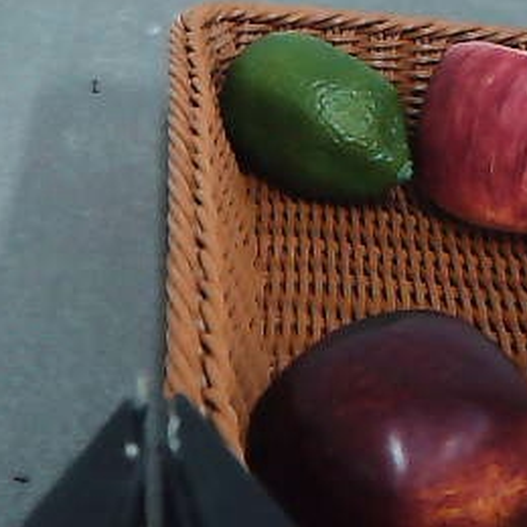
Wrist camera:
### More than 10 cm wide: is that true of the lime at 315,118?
Nope.

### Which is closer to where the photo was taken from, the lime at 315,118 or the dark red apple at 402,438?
It's the dark red apple.

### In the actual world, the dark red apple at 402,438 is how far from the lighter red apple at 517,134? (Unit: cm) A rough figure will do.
It comes to 17 cm.

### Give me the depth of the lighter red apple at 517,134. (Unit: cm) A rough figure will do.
33 cm, roughly.

